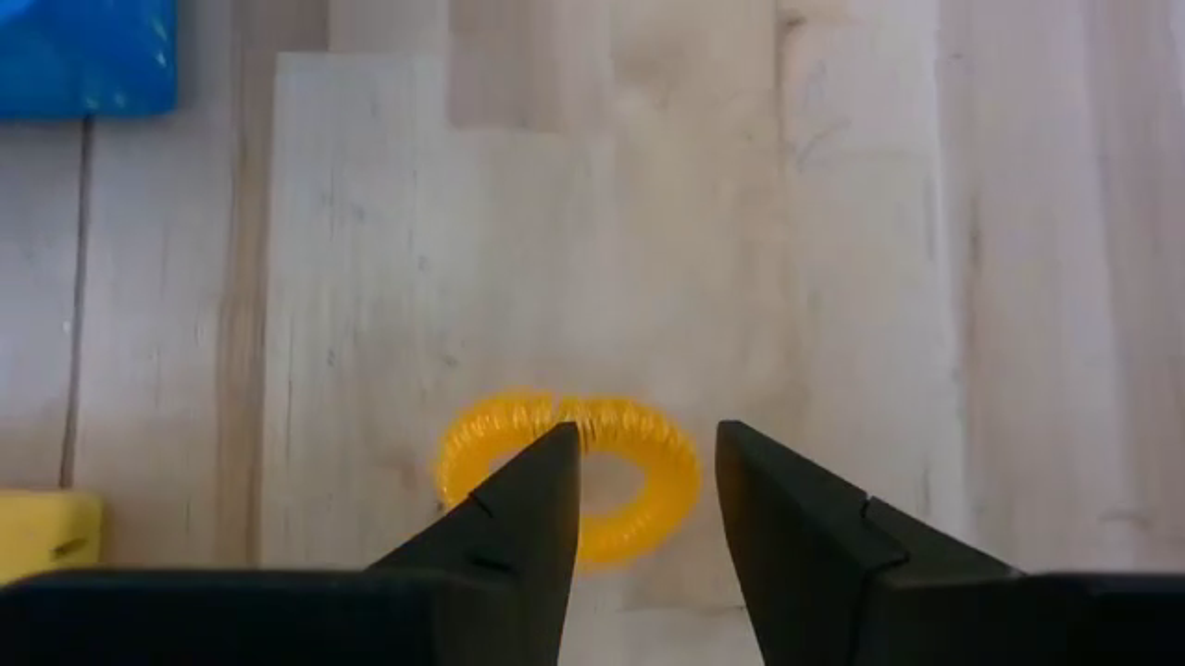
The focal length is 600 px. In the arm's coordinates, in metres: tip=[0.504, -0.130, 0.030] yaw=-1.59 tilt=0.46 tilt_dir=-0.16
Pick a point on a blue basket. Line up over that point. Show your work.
Blue basket: at (87, 49)
Going straight down, the gripper lands at: (639, 437)
Gap right in the image ≈ -0.106 m
Gap up in the image ≈ 0.074 m
Image right, in the arm's axes = (cos(yaw), sin(yaw)) = (cos(-1.59), sin(-1.59)) = (-0.019, -1.000)
Image up, in the arm's axes = (-sin(yaw), cos(yaw)) = (1.000, -0.019)
Move = gap right × image right + gap up × image up = -0.106 × (-0.019, -1.000) + 0.074 × (1.000, -0.019) = (0.076, 0.105) m
Goal = tip + move = (0.504, -0.130) + (0.076, 0.105) = (0.580, -0.025) m
Length of the move = √(0.076² + 0.105²) = 0.130 m
Lined up already (within 0.02 m)? 0.130 ≥ 0.02, so no
